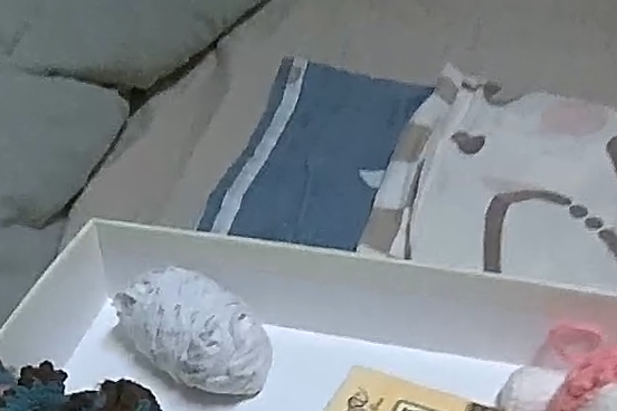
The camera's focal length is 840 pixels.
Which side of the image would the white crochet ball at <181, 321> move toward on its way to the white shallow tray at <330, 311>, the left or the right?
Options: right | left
right

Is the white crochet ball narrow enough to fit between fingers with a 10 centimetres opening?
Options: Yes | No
Yes

